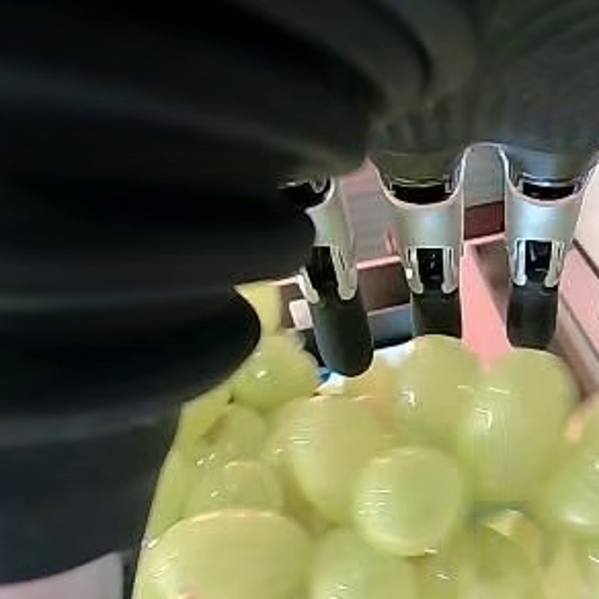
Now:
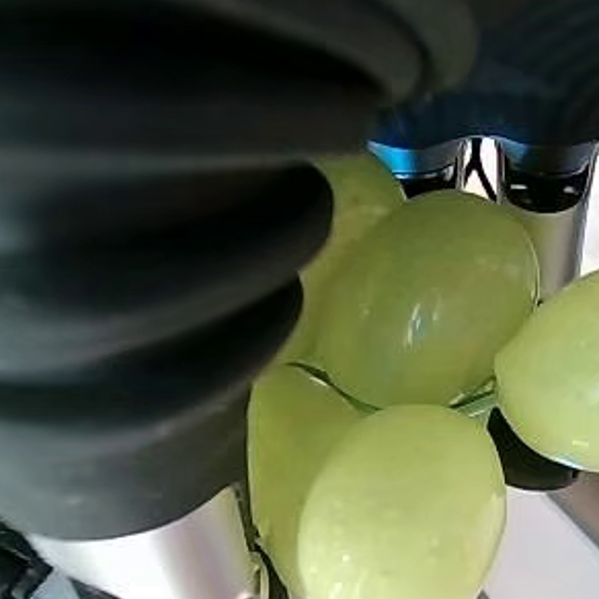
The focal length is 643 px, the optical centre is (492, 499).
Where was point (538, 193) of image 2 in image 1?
moved
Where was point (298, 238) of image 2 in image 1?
on the gripper
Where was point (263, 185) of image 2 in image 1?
on the gripper
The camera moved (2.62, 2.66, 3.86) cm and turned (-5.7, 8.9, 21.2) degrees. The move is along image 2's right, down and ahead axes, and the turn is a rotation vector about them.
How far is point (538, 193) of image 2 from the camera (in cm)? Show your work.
Match in image 1: it moved, so can't triangulate
Estimated depth ≈ 12.4 cm
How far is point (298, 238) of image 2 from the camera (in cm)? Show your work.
Match in image 1: it moves with the camera, so can't triangulate
Estimated depth ≈ 6.8 cm
